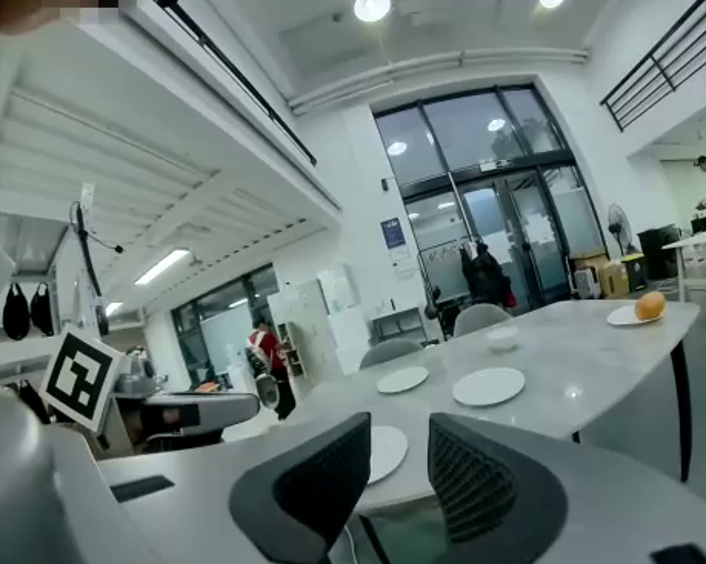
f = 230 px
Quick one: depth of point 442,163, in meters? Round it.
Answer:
Depth: 3.72 meters.
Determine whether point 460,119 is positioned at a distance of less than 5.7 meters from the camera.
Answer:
Yes
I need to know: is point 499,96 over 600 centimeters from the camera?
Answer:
No
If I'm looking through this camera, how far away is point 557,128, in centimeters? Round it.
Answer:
305 centimeters or so.
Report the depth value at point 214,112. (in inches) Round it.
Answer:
It's 52 inches away.
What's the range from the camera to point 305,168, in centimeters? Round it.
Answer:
I'd say 255 centimeters.
